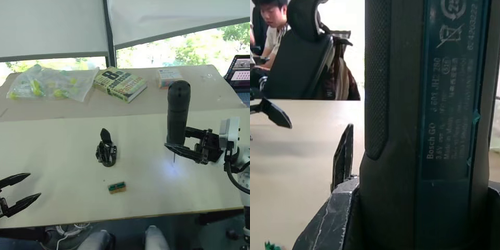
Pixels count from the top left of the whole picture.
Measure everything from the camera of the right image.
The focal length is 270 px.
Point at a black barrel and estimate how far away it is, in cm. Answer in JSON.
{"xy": [424, 123], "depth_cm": 6.1}
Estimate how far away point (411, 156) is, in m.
0.063
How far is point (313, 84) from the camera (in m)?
0.913
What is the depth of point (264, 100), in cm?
44.7
